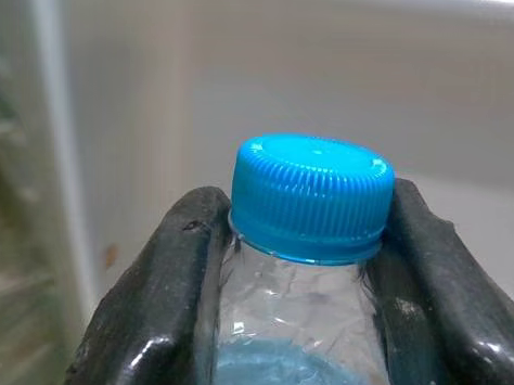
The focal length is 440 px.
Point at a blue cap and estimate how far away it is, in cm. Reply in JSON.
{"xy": [313, 199], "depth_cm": 7.2}
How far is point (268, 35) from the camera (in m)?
0.204
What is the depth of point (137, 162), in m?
0.216
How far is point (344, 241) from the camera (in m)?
0.074
